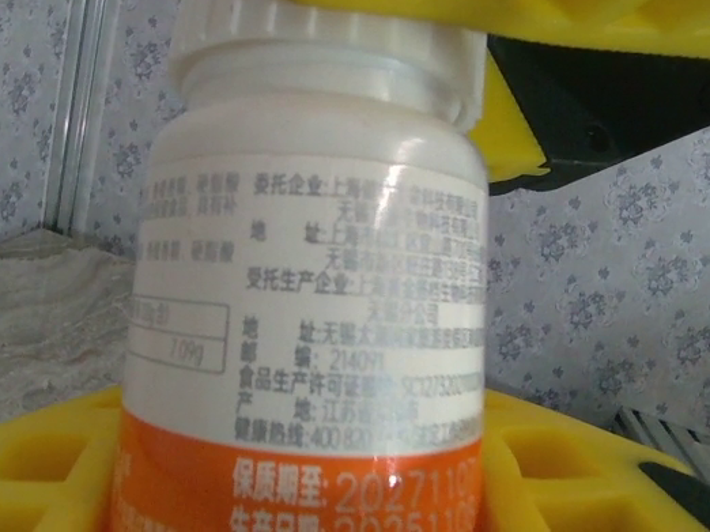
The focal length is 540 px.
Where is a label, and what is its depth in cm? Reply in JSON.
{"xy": [316, 328], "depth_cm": 5.2}
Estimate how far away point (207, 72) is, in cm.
6.4
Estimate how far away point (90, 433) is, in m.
0.070
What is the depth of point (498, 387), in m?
0.645
